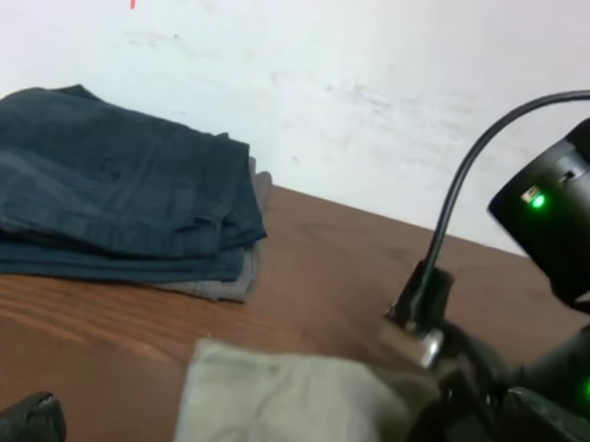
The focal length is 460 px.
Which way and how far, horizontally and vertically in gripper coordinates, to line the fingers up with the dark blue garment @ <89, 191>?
left: 16.1 centimeters, down: 4.9 centimeters

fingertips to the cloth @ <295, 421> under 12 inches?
yes

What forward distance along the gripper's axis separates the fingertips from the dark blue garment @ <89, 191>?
29.4 centimeters

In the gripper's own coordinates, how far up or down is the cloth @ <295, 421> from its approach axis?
down: 15.4 centimeters

